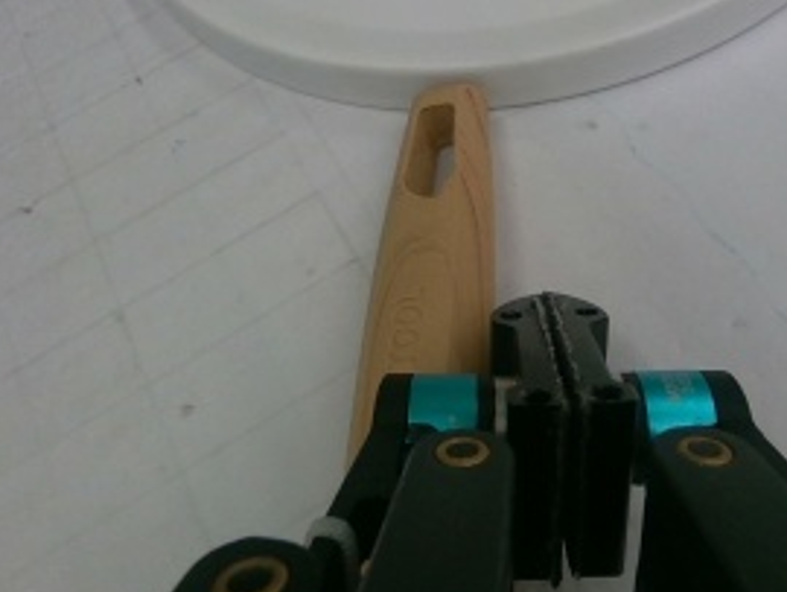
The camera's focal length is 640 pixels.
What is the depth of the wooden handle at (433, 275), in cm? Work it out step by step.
Actual size: about 1.8 cm
Edges: (377, 267), (492, 284)
Apparent size = sqrt((492 - 377)^2 + (284 - 267)^2) = 116 px
Depth = focal length * actual size / apparent size = 640 * 1.8 / 116 = 9.9 cm
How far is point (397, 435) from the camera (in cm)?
7.4
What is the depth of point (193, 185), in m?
0.137
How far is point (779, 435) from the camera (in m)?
0.100
